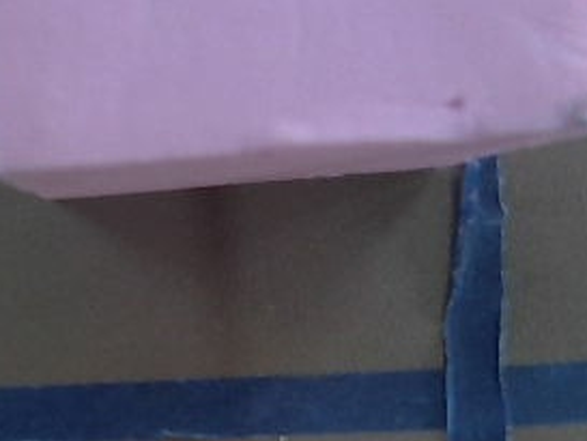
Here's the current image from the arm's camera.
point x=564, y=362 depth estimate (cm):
16
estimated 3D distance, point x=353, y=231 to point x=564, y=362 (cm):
4
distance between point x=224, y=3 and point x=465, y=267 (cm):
8
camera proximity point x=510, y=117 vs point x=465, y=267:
point x=510, y=117
